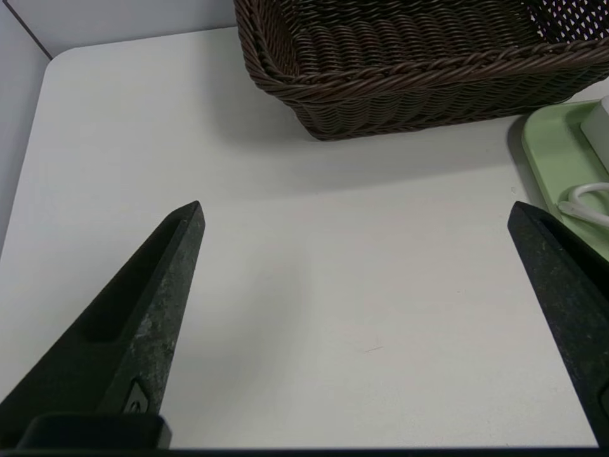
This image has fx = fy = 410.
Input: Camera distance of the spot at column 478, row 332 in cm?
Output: Maybe 27.2 cm.
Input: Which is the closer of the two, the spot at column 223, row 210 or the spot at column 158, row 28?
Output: That's the spot at column 223, row 210.
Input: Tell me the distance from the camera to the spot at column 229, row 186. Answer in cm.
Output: Maybe 34.1 cm.
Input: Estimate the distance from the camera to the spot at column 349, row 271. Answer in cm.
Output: Roughly 29.9 cm.
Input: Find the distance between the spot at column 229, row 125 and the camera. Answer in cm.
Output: The camera is 36.8 cm from the spot at column 229, row 125.
